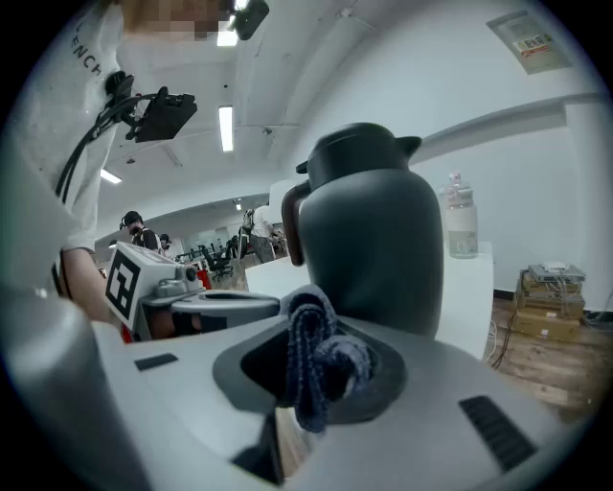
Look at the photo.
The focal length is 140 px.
camera depth of the surface at (339, 156) (centimetres): 10
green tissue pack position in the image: green tissue pack not found
closer one (the surface at (303, 198), the surface at (204, 158)): surface at (303, 198)
the kettle @ (379, 241) depth value (centimetres): 9
